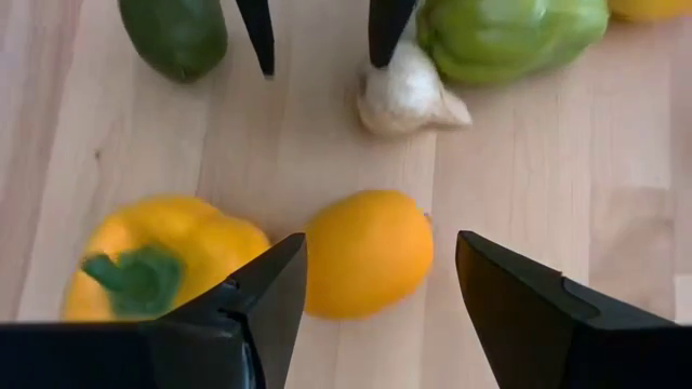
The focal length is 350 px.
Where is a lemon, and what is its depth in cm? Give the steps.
Position in the image: (368, 251)
Endpoints: (369, 190), (369, 316)
Span in pixels = 316 - 190 = 126 px
Actual span ≈ 5.8 cm
Depth = focal length × actual span / span in pixels = 350 × 5.8 / 126 = 16.1 cm
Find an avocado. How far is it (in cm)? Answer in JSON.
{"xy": [174, 38], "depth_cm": 18.1}
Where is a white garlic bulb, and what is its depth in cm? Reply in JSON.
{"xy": [406, 91], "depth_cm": 17.5}
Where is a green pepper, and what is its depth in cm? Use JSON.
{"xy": [508, 34], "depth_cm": 16.9}
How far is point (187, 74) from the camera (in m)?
0.195
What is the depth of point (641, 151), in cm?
21.2
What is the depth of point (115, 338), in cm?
3.5
